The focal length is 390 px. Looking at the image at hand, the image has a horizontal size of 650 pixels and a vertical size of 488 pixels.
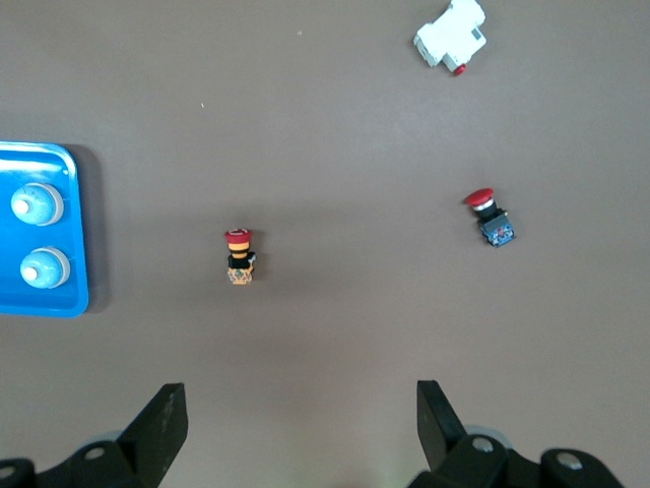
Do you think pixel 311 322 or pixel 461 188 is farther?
pixel 311 322

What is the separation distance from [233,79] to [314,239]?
9.92 inches

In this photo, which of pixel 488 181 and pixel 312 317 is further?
pixel 312 317

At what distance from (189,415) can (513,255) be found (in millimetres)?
583

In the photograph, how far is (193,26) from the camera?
534 mm

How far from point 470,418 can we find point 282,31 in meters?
0.649

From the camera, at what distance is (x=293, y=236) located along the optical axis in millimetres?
588

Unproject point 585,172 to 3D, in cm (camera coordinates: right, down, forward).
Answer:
(35.8, -10.2, 54.0)

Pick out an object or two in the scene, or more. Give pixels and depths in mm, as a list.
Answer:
- bells [38, 203]: 564 mm
- tray [61, 306]: 610 mm

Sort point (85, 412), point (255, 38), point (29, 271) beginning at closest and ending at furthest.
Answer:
point (255, 38), point (29, 271), point (85, 412)

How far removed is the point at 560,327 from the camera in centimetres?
59.0

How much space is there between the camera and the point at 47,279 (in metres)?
0.588

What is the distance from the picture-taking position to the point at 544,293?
0.580 metres

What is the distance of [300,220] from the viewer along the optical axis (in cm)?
58.2

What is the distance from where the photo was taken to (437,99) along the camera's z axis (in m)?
0.534

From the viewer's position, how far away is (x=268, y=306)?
0.614m

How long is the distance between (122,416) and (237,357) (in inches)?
9.49

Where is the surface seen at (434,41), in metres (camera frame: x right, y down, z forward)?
(0.134, -0.256, 0.488)
